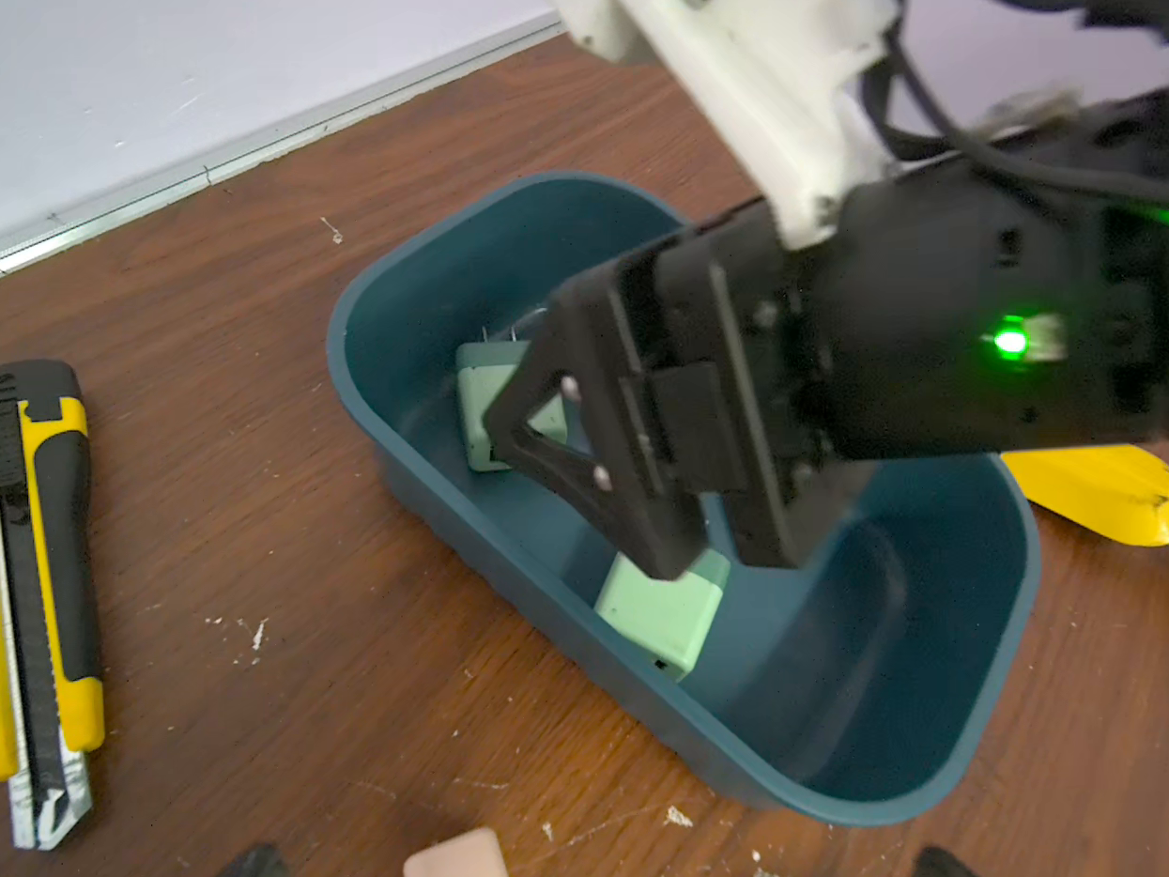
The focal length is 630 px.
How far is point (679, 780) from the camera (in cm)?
22.7
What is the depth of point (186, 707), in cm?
20.8
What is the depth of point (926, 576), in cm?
26.4
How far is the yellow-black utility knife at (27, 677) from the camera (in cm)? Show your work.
Actual span ≈ 15.9 cm
Edge pixels: (9, 363), (37, 848)
Apparent span = √((37 − 9)² + (848 − 363)²) = 486 px
Distance from the camera = focal length × actual span / apparent span = 630 × 15.9 / 486 = 20.6 cm
